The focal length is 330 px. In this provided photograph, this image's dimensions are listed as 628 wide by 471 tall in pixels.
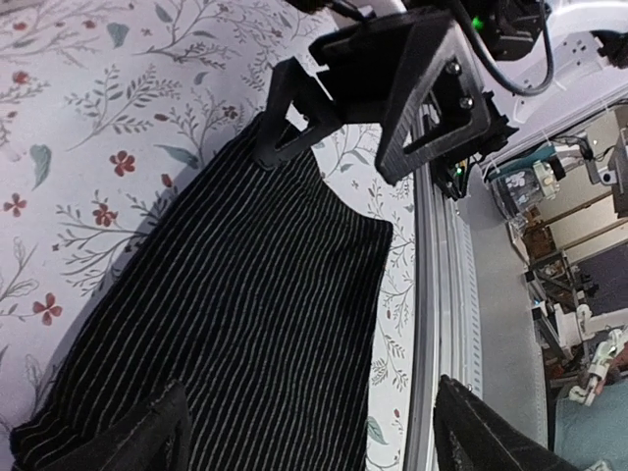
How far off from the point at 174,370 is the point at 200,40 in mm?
266

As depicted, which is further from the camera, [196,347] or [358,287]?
[358,287]

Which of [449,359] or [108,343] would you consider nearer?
[108,343]

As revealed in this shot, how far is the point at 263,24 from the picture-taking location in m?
0.344

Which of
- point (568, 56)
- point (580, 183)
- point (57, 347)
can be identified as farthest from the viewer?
point (580, 183)

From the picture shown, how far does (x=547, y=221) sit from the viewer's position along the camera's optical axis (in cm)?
419.0

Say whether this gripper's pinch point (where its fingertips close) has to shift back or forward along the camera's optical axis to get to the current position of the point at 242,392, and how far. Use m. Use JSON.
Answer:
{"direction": "forward", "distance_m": 0.065}

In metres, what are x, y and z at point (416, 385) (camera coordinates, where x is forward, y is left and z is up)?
(0.280, -0.098, -0.144)

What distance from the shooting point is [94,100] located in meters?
0.169

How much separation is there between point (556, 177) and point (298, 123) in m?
0.840

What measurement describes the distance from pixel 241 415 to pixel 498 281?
1.816 ft

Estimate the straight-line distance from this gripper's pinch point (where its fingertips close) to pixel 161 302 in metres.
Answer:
0.092

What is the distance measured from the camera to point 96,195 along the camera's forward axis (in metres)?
0.153

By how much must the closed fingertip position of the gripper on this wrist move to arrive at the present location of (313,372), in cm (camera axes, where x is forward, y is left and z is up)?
(10.3, -0.1, -3.7)

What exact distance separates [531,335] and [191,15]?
2.721 feet

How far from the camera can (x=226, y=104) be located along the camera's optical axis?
0.813 ft

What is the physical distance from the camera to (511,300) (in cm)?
57.3

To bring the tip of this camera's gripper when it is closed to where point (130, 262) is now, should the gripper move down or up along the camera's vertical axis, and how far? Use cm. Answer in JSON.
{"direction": "up", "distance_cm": 3.6}

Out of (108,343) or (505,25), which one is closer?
(108,343)

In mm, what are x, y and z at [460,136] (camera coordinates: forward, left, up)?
(153, -75, 47)

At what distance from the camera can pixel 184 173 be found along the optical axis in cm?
19.8

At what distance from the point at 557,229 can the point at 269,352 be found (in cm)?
535.1

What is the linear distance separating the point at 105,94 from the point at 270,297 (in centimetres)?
16.9

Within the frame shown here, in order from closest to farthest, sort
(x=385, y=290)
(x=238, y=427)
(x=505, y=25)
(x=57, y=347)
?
(x=57, y=347) → (x=238, y=427) → (x=505, y=25) → (x=385, y=290)

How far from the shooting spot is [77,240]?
0.454 feet

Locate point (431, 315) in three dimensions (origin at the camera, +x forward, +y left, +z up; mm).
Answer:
(340, -130, -92)

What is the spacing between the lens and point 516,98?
402 mm
